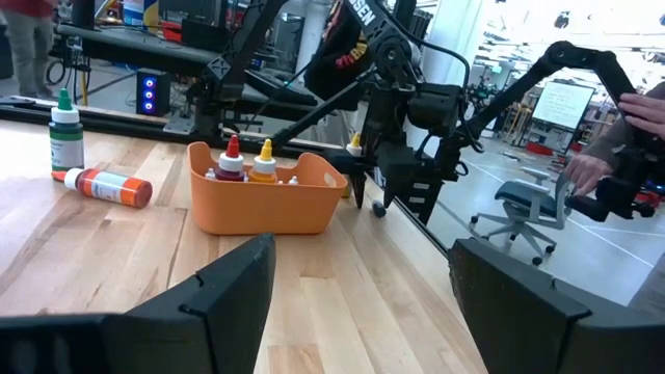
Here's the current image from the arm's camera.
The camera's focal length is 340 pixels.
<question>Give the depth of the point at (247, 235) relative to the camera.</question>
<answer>Roughly 45.1 cm.</answer>
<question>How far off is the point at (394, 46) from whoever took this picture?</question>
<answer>48.6 cm from the camera.</answer>
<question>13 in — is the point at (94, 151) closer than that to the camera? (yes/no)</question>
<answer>No</answer>
